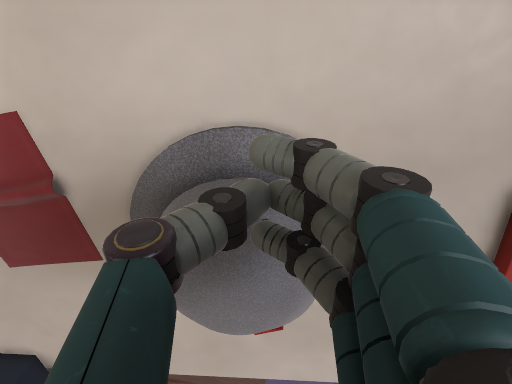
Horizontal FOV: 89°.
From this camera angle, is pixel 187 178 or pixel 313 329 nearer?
pixel 187 178

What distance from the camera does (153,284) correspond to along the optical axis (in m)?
0.11

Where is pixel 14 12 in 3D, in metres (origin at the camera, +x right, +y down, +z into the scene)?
(-0.249, -0.185, 0.266)

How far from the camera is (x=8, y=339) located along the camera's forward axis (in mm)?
574

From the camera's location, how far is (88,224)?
40.0 cm

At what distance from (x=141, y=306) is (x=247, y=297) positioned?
20.6 cm

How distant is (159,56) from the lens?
280mm

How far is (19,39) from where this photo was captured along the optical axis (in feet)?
0.91

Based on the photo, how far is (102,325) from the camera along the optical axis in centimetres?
8.7

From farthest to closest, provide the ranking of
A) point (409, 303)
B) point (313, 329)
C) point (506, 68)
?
point (313, 329) > point (506, 68) > point (409, 303)

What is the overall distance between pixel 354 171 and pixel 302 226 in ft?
0.23

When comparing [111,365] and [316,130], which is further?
[316,130]

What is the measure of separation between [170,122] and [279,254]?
216mm

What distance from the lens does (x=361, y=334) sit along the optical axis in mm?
102

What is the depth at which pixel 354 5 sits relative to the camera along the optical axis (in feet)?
0.82

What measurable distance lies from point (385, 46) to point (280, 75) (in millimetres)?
110

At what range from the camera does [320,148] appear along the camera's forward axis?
147 millimetres

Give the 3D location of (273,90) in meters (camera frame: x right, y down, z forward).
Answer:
(0.020, -0.114, 0.291)

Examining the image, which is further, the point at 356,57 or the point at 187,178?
the point at 187,178

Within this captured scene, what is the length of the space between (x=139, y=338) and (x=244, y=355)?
564 millimetres

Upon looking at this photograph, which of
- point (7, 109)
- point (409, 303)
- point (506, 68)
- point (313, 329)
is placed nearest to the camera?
point (409, 303)

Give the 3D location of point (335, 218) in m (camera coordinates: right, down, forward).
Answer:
(0.047, 0.016, 0.152)

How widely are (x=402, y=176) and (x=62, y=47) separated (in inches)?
13.93
